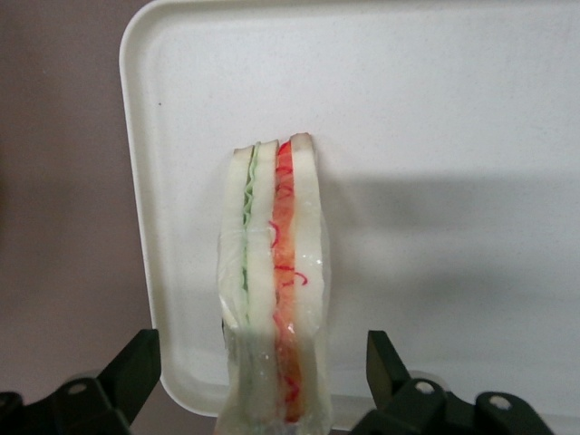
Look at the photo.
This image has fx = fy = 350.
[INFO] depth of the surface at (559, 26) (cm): 17
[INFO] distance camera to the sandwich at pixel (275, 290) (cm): 15
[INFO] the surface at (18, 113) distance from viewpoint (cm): 22
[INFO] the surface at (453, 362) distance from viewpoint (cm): 23
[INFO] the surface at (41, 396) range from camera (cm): 29
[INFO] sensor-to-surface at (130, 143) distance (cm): 21
